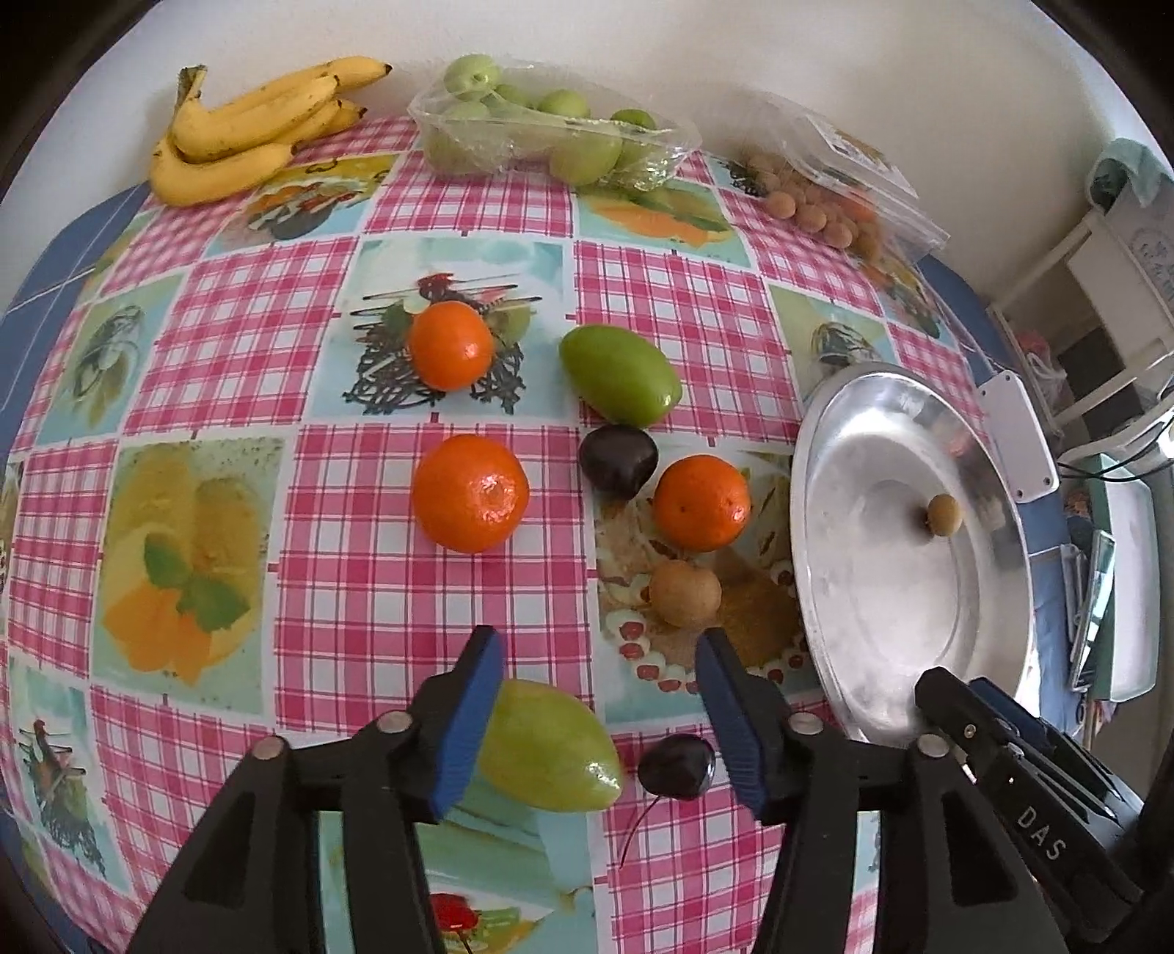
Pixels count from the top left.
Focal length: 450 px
> From the camera's point of view, does the dark cherry need to move closer or farther to get to the bowl at (830,514)?
farther
> The dark plum stays put; if you carried the bowl at (830,514) there, would you move it right or left across the image?
left
> To get to the bowl at (830,514) in this view, which way must the green fruit at (551,745) slide, left or right?
right
> In the image, does the dark plum appear up or down from the dark cherry?
up
